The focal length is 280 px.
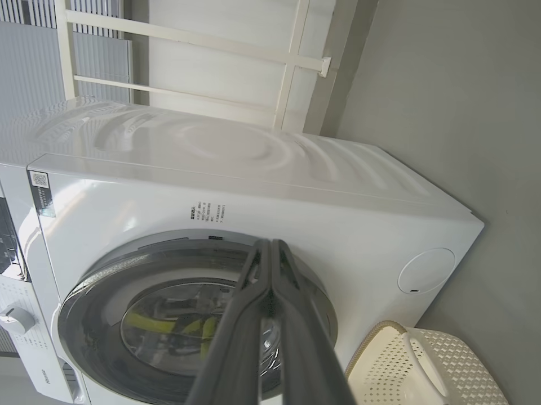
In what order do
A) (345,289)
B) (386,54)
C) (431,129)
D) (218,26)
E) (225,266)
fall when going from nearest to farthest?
(225,266) < (345,289) < (431,129) < (386,54) < (218,26)

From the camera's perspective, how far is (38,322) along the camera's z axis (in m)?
0.45

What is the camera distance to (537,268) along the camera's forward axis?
0.37m

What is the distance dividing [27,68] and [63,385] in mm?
1057

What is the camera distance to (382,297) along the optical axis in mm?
489

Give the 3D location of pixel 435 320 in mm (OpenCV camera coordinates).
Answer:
(319, 228, 528)

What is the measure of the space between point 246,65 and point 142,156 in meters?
0.80

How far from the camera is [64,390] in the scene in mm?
573

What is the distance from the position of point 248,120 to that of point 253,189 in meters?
0.82

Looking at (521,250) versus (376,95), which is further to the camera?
(376,95)

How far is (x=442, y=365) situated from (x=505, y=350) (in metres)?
0.10

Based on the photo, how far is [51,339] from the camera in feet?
1.56

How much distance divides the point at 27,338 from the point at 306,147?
25.87 inches

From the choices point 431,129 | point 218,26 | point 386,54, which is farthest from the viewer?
point 218,26

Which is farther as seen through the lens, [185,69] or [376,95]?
[185,69]

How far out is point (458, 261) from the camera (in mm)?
464

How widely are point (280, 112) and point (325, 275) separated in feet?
2.66

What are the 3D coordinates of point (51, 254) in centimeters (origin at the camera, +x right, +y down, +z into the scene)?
(-32.1, 7.7, 38.5)

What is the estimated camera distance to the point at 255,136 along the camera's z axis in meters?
0.60

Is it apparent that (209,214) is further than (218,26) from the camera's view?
No

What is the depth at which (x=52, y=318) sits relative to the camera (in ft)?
1.47

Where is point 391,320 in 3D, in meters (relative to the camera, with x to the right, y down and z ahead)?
(0.213, 0.208, 0.483)

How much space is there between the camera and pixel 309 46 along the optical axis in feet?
3.57
